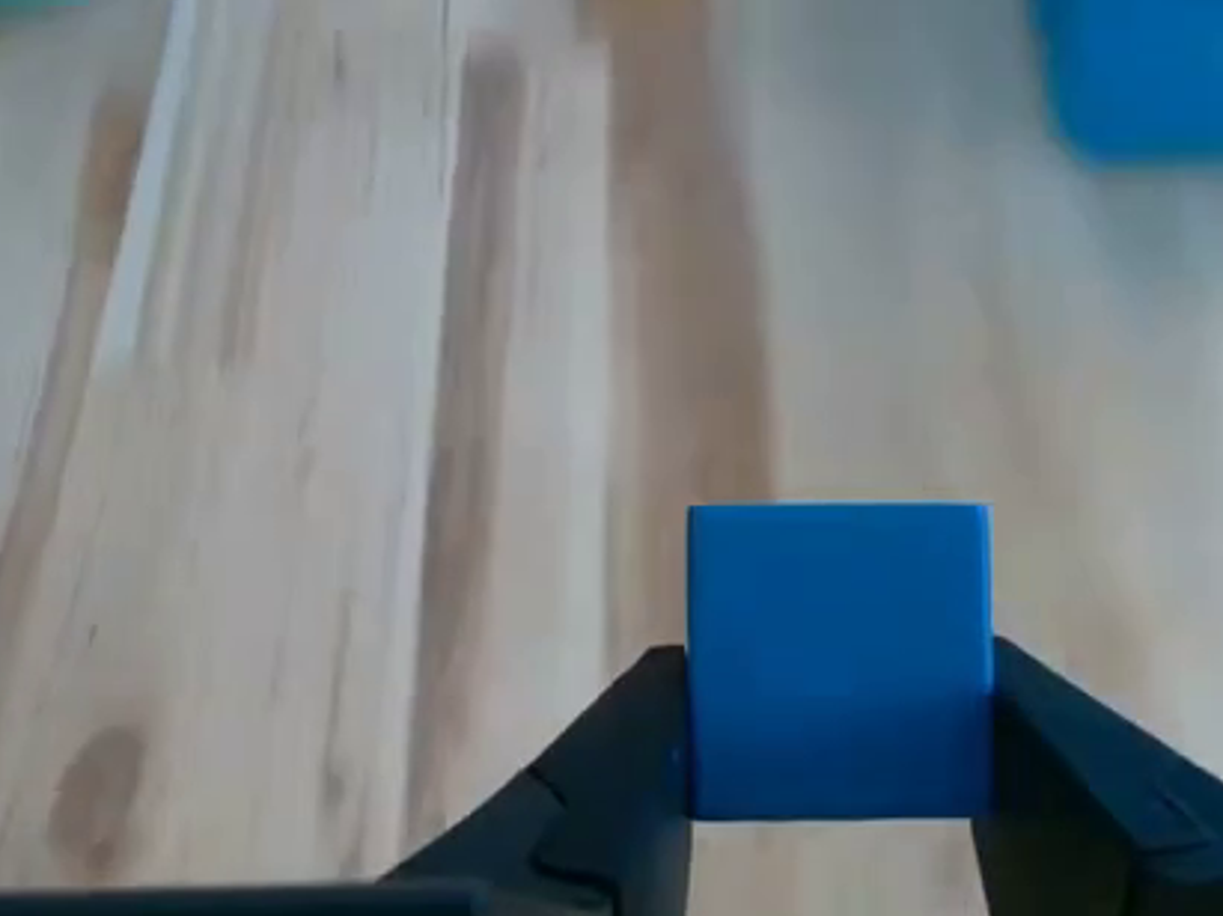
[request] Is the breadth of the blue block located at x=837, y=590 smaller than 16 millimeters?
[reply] No.
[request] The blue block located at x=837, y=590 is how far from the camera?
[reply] 9.4 centimeters.
